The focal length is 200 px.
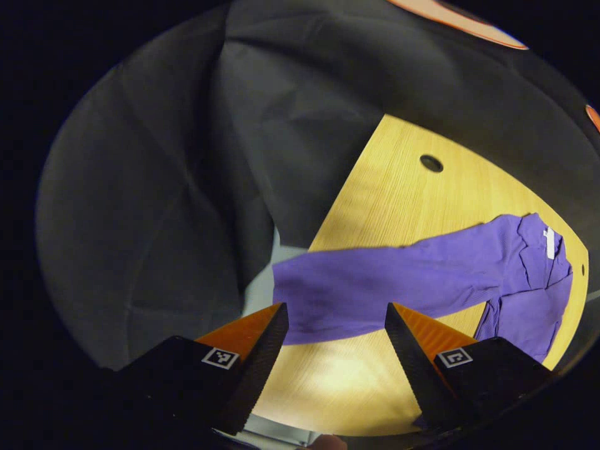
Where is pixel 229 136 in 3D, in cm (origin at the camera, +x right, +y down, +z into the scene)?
(-22.9, -30.5, 53.6)

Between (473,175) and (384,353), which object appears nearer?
(384,353)

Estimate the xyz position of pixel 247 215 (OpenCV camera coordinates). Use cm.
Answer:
(-18.7, -3.9, 69.5)

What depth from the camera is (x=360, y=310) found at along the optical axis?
0.214 meters

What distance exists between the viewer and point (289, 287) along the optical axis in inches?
9.24

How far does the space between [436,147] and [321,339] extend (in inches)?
18.61

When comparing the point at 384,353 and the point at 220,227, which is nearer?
the point at 384,353

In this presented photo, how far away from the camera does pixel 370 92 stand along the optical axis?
37.3cm

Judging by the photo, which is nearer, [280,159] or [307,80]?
[307,80]

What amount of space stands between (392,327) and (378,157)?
0.322m

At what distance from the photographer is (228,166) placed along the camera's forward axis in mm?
578

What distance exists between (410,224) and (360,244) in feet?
0.289

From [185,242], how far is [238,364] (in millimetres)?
441

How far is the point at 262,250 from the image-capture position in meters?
0.813

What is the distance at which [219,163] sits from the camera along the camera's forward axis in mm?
551

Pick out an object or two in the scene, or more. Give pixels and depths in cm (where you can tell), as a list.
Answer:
- garment [433, 275]: 22.1 cm
- white tag [549, 242]
- light-wood-grain table [395, 200]: 28.2 cm

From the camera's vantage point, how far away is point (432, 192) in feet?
0.924

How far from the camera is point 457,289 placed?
20.5 centimetres
